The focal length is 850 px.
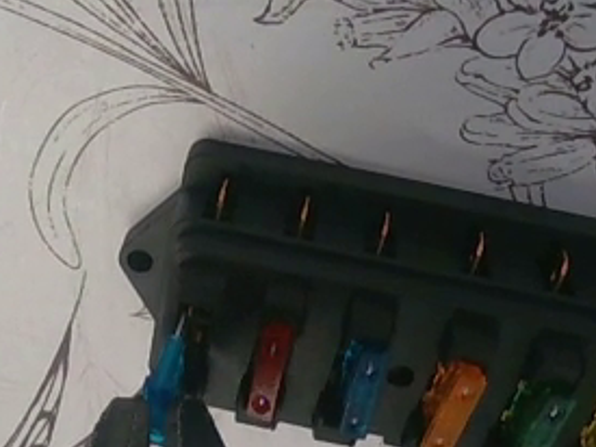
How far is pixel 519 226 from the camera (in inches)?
6.49

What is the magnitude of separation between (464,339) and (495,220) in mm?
26

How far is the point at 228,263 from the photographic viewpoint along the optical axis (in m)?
0.150

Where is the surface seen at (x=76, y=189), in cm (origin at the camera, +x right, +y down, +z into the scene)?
(-4.6, -0.7, 17.5)

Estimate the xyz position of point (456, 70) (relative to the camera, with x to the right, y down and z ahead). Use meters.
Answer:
(0.027, -0.027, 0.160)

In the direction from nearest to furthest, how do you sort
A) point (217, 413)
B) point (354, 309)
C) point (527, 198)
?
point (354, 309) < point (527, 198) < point (217, 413)

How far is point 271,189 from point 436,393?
0.048 metres

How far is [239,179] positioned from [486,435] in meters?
0.066

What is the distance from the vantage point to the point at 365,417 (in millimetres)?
153

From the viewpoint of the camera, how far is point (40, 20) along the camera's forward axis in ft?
0.520

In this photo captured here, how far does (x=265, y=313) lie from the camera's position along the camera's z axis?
0.150 meters

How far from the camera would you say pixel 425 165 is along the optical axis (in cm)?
16.9

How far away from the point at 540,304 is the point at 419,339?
0.071ft

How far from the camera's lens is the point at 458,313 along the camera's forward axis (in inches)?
6.02

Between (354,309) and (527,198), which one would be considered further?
(527,198)

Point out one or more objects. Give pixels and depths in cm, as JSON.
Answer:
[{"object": "fuse box", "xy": [419, 252], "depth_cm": 16.0}, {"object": "small blue fuse", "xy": [163, 393], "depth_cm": 13.7}]

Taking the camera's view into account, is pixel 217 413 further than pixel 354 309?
Yes

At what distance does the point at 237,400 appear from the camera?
0.516 feet
